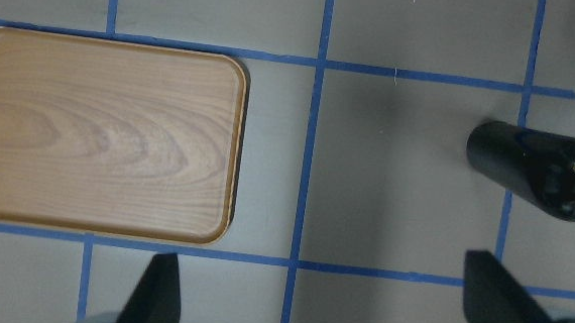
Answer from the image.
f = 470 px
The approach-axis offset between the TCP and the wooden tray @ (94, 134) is 37.8 cm.
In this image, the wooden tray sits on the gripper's left.
